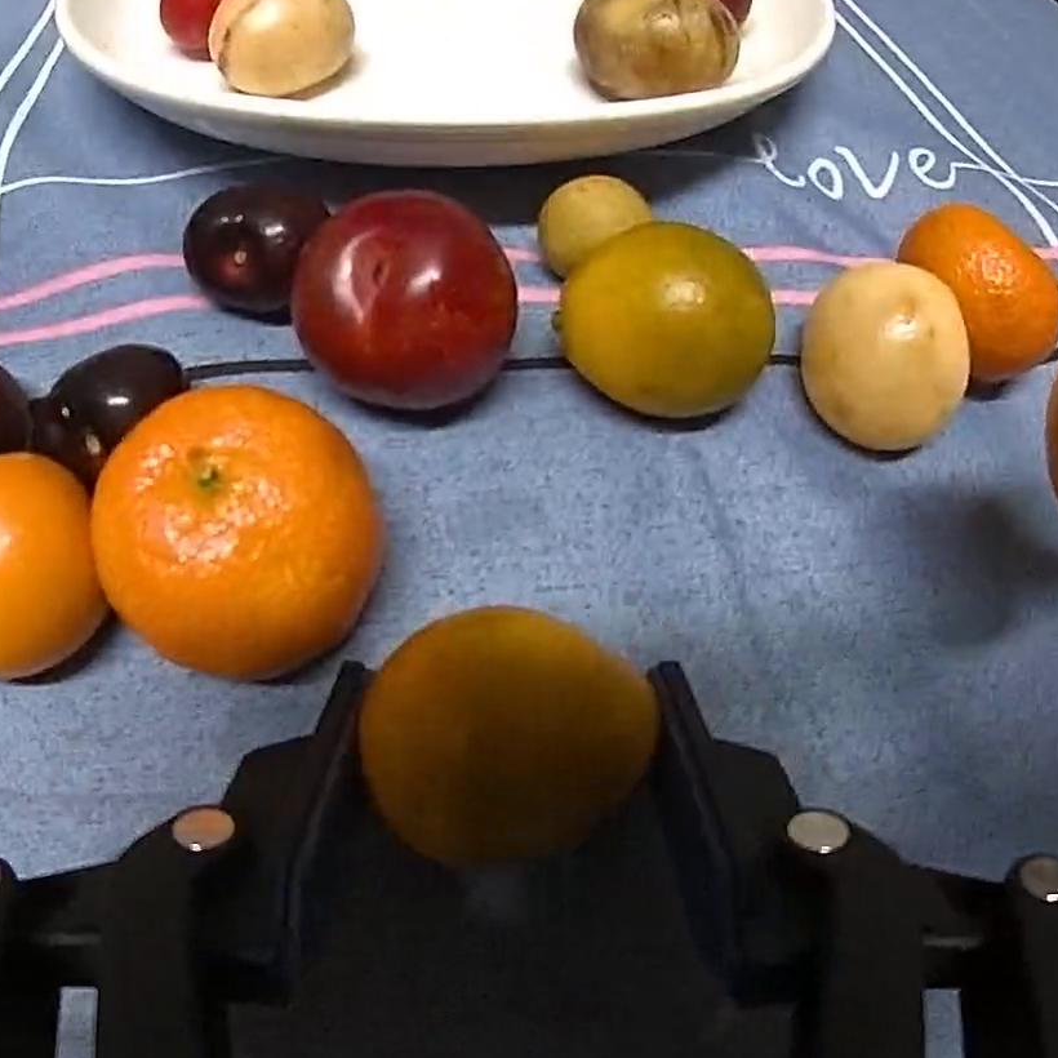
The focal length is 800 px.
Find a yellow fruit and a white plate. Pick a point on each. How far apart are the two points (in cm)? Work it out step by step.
Yellow fruit: pixel (503, 733), depth ≈ 9.2 cm
White plate: pixel (459, 70), depth ≈ 21.2 cm
Gap across the image ≈ 15.1 cm
Depth gap = 21.2 - 9.2 = 12.0 cm
Distance = sqrt(gap across the image^2 + depth gap^2) = sqrt(15.1^2 + 12.0^2) = 19.3 cm
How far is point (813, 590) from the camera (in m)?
0.14
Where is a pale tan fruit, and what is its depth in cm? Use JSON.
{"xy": [883, 343], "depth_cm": 14.1}
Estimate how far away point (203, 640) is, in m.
0.11
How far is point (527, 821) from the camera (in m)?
0.09
